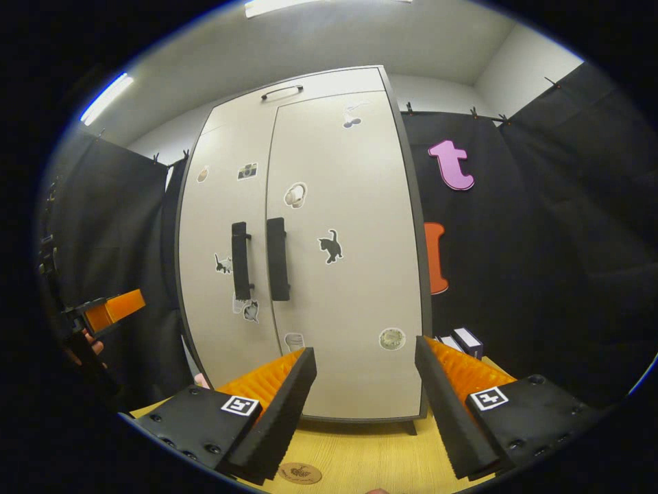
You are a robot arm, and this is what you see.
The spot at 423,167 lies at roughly 75.9cm from the camera.
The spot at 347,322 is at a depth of 32.6cm.
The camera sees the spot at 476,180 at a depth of 69.5cm.
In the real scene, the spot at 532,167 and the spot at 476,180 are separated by 30.8cm, point to point.
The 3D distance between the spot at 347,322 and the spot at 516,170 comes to 97.8cm.
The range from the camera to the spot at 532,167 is 56.7cm.
